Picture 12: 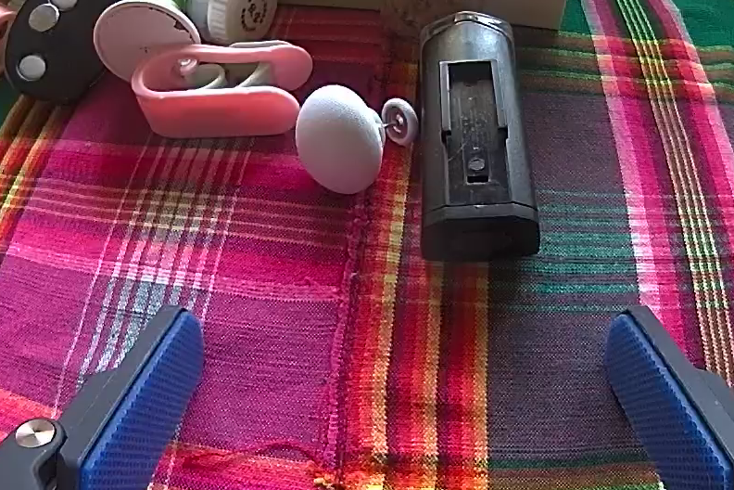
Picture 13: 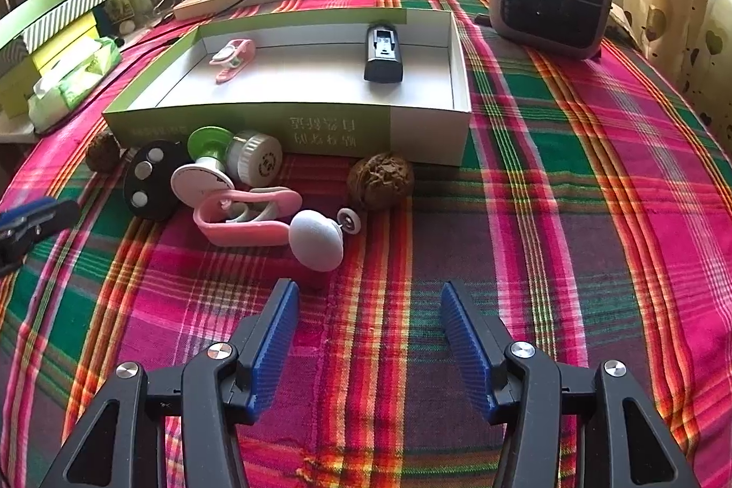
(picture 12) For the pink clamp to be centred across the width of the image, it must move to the right.
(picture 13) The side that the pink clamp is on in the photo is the left.
